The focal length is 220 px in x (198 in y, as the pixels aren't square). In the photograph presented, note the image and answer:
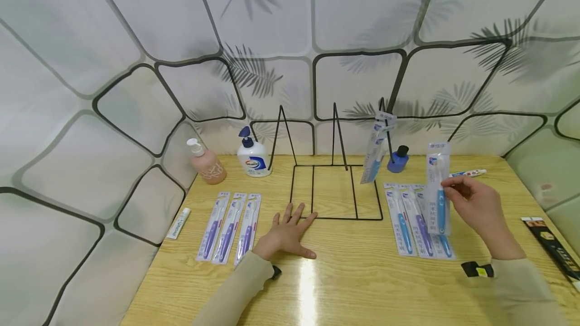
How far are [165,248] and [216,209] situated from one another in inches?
6.52

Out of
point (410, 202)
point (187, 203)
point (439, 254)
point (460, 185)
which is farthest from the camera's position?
point (187, 203)

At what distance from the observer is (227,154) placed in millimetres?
791

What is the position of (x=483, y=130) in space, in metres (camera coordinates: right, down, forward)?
(0.537, -0.099, 0.602)

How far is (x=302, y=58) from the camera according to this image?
18.17 inches

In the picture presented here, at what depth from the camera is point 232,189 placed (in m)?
0.70

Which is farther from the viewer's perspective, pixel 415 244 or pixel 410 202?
pixel 410 202

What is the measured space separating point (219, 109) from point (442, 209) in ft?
2.01

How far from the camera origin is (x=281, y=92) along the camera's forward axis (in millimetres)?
536

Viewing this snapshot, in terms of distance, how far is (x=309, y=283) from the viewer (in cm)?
49.8

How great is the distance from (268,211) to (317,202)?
145mm

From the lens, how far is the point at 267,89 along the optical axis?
537mm

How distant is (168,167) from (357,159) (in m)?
0.57

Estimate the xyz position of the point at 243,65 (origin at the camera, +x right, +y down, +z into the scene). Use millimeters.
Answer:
(-104, -243, 493)

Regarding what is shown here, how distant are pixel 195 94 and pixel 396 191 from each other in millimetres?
634

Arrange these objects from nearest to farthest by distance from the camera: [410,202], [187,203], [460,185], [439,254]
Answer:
[460,185] < [439,254] < [410,202] < [187,203]

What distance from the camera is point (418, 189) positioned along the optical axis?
2.055ft

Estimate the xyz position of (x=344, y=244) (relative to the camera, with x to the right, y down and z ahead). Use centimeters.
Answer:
(13.9, 22.8, 54.6)

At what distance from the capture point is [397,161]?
0.64 m

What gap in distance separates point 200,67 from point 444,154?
0.58 m

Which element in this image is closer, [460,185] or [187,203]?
[460,185]

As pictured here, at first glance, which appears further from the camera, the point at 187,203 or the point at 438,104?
the point at 187,203

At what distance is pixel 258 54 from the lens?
46.5 cm
